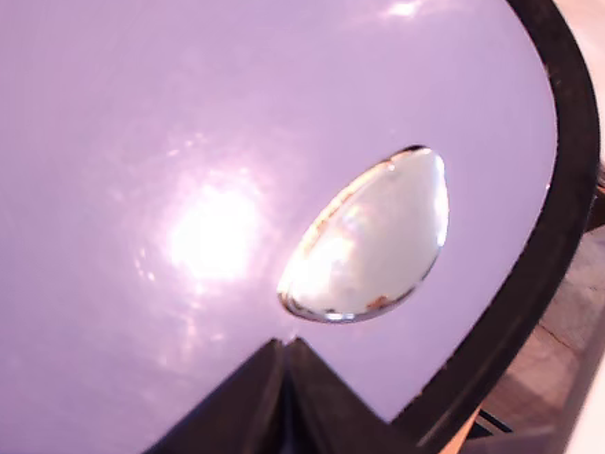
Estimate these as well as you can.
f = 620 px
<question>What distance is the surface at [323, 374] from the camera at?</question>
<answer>11.2 centimeters</answer>
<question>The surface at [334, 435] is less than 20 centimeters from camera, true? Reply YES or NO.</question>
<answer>YES</answer>
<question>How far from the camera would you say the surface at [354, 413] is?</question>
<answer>9.8 centimeters</answer>
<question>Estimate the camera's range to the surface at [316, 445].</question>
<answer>9.2 centimeters</answer>
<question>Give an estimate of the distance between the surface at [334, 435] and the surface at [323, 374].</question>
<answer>2.2 centimeters</answer>
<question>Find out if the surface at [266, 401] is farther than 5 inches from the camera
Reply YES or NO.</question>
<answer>NO</answer>
